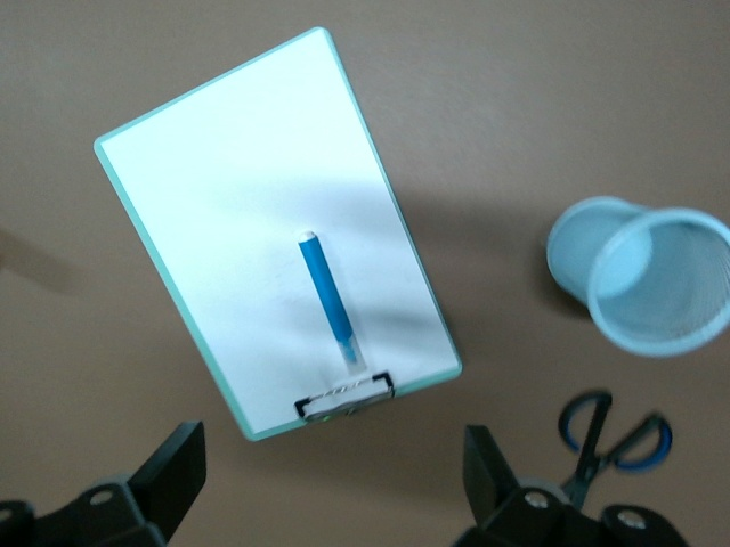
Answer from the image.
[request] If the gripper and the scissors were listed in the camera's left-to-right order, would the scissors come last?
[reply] yes
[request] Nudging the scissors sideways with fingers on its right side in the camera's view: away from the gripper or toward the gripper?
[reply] toward the gripper
